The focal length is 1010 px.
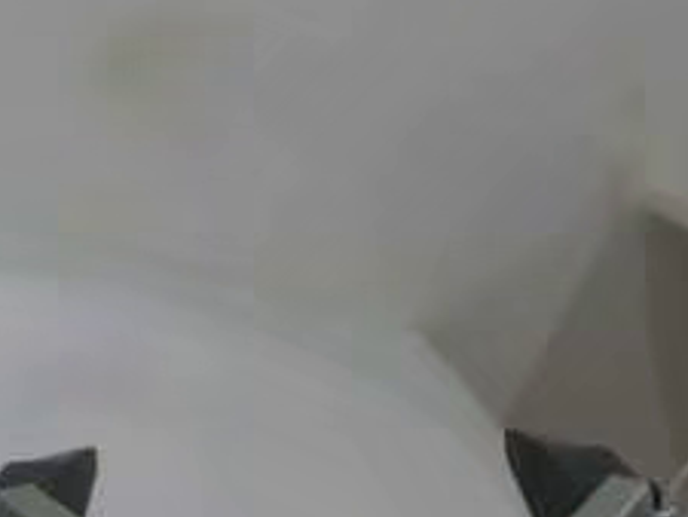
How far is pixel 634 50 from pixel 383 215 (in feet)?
0.736

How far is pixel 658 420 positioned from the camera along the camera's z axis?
85.4 cm

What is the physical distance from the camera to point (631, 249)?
0.809 m

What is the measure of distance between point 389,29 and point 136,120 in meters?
0.191

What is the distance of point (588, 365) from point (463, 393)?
0.192m

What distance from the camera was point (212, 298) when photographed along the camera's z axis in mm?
688

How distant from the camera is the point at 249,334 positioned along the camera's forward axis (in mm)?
552

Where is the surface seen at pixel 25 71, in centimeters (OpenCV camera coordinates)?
(-21.7, -12.7, 66.7)

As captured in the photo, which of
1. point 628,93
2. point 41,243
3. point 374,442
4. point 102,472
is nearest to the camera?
point 102,472

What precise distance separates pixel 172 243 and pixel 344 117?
15.3 centimetres

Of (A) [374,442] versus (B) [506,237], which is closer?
(A) [374,442]

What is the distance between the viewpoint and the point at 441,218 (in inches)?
30.14

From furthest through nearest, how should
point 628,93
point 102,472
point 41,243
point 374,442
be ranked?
point 628,93 → point 41,243 → point 374,442 → point 102,472

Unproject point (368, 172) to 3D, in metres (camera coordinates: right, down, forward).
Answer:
(0.016, -0.063, 0.743)

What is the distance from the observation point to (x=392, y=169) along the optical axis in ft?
2.448

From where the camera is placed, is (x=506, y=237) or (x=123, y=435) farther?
(x=506, y=237)

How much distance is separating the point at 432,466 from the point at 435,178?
0.324 m

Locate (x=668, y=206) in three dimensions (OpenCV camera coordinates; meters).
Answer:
(0.238, -0.039, 0.768)

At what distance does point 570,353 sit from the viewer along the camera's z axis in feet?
2.691

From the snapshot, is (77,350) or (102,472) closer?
(102,472)

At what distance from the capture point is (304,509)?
43.2 cm

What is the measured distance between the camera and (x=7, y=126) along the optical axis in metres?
0.673

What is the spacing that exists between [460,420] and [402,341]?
0.429ft
